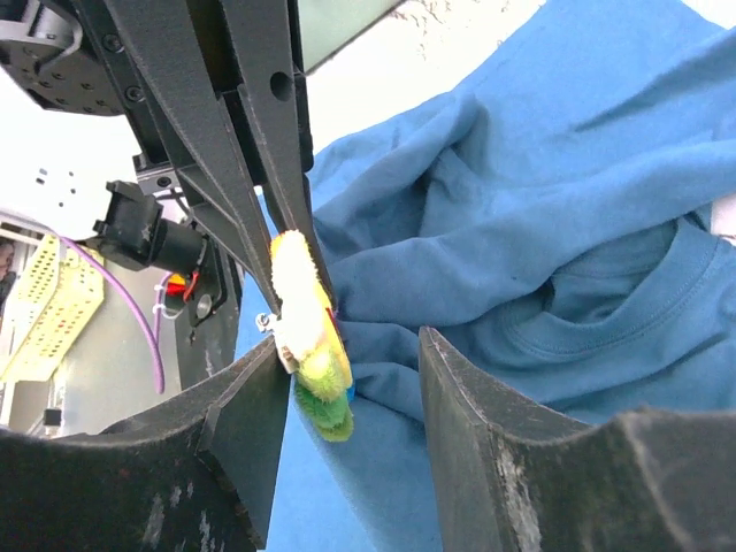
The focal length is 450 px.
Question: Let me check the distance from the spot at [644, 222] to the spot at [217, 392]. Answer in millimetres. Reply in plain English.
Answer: The distance of the spot at [644, 222] from the spot at [217, 392] is about 212 mm.

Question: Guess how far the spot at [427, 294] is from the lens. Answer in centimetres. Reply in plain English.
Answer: Measured from the camera, the spot at [427, 294] is 25.0 cm away.

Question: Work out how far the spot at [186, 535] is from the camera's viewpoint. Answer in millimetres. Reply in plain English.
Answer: The spot at [186, 535] is at a depth of 68 mm.

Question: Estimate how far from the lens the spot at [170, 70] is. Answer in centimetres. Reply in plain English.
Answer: Measured from the camera, the spot at [170, 70] is 13.7 cm away.

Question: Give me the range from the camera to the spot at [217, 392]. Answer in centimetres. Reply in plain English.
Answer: Looking through the camera, the spot at [217, 392] is about 9.3 cm away.

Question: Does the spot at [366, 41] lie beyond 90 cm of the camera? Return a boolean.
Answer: False

